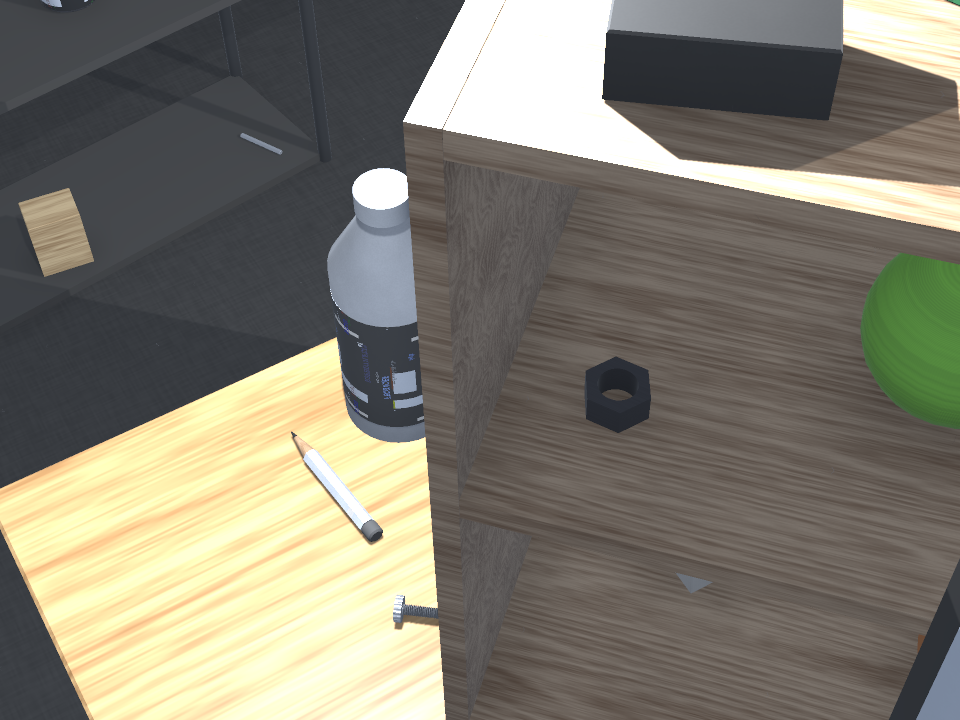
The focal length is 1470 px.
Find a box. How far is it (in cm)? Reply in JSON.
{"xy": [726, 55], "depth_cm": 41.6}
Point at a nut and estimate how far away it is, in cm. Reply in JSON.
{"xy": [619, 380], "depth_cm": 60.6}
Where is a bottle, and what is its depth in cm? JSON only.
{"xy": [378, 310], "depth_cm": 76.0}
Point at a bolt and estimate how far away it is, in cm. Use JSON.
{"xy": [411, 610], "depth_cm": 76.6}
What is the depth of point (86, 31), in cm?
176.7
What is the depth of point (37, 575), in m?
0.794
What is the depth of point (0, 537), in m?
1.696
